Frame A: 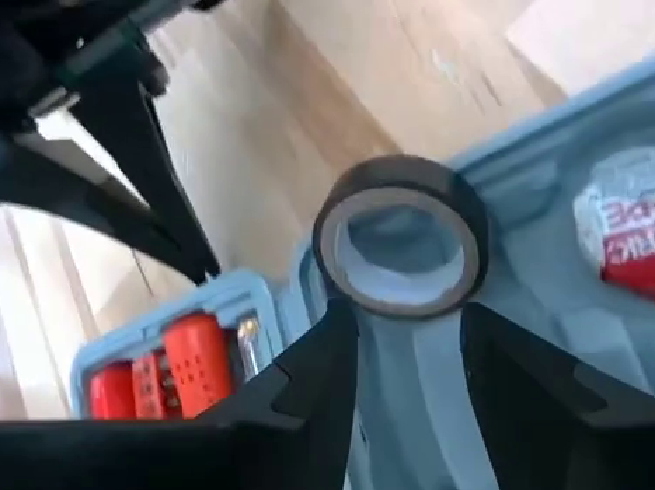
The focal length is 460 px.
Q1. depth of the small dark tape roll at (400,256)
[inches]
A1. 4.8 inches

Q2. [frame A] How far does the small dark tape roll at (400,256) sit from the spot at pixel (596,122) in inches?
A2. 2.3 inches

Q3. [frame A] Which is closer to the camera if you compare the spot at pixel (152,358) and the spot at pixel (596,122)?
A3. the spot at pixel (596,122)

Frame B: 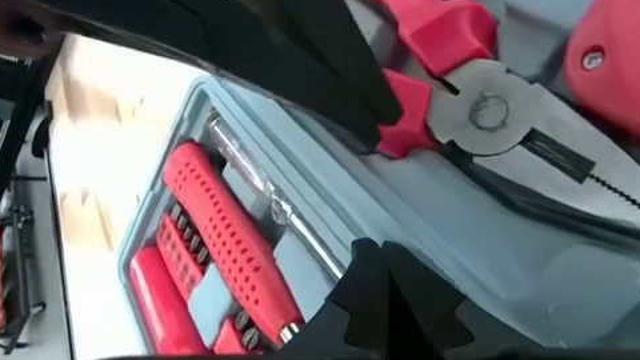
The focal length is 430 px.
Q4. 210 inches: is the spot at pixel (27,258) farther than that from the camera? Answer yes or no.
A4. no

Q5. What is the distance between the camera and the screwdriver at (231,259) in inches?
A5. 6.1 inches

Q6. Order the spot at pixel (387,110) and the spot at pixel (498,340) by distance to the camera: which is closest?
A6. the spot at pixel (498,340)

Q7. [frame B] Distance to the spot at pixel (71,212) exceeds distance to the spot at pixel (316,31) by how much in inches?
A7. 11.2 inches

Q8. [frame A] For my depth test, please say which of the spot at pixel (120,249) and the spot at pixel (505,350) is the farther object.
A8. the spot at pixel (120,249)

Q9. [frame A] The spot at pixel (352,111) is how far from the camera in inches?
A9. 6.3 inches

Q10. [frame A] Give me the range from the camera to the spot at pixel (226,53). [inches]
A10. 8.0 inches

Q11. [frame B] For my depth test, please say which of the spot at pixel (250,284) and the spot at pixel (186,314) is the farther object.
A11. the spot at pixel (186,314)

